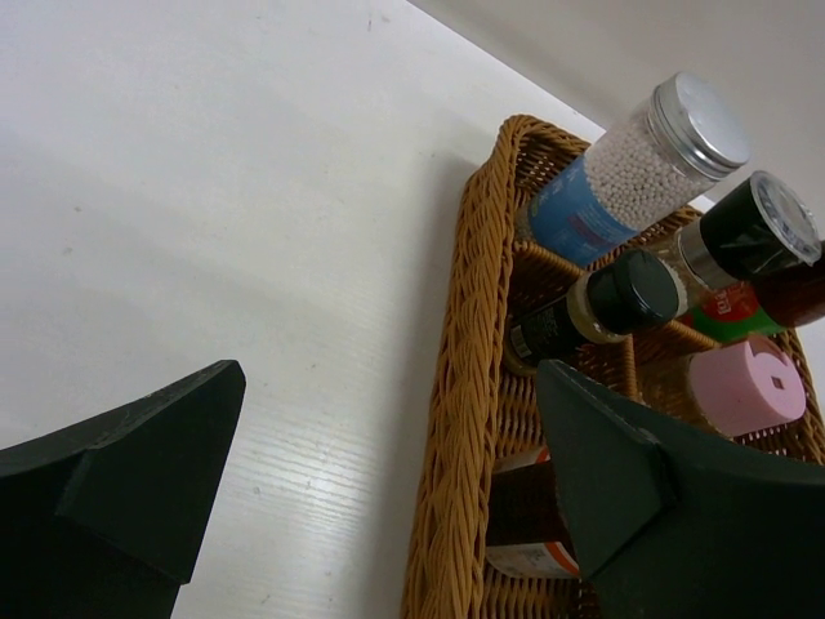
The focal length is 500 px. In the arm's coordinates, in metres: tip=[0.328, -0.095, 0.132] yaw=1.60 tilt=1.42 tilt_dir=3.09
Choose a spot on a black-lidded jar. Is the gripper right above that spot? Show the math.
Black-lidded jar: at (634, 293)
Spot straight below the gripper: (276, 459)
Offset right in the image ≈ 0.130 m
Offset up in the image ≈ 0.066 m
Image right, in the arm's axes = (cos(yaw), sin(yaw)) = (cos(1.60), sin(1.60)) = (-0.029, 1.000)
Image up, in the arm's axes = (-sin(yaw), cos(yaw)) = (-1.000, -0.029)
Move = offset right × image right + offset up × image up = 0.130 × (-0.029, 1.000) + 0.066 × (-1.000, -0.029) = (-0.070, 0.128) m
New position = tip + move = (0.328, -0.095) + (-0.070, 0.128) = (0.258, 0.033) m
Length of the move = √((-0.070)² + 0.128²) = 0.146 m
Lined up (within 0.02 m)? 0.146 ≥ 0.02, so no
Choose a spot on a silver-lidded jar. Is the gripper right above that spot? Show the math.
Silver-lidded jar: at (683, 141)
Spot straight below the gripper: (276, 459)
Offset right in the image ≈ 0.140 m
Offset up in the image ≈ 0.134 m
Image right, in the arm's axes = (cos(yaw), sin(yaw)) = (cos(1.60), sin(1.60)) = (-0.029, 1.000)
Image up, in the arm's axes = (-sin(yaw), cos(yaw)) = (-1.000, -0.029)
Move = offset right × image right + offset up × image up = 0.140 × (-0.029, 1.000) + 0.134 × (-1.000, -0.029) = (-0.138, 0.136) m
New position = tip + move = (0.328, -0.095) + (-0.138, 0.136) = (0.190, 0.041) m
Length of the move = √((-0.138)² + 0.136²) = 0.194 m
Lined up (within 0.02 m)? 0.194 ≥ 0.02, so no
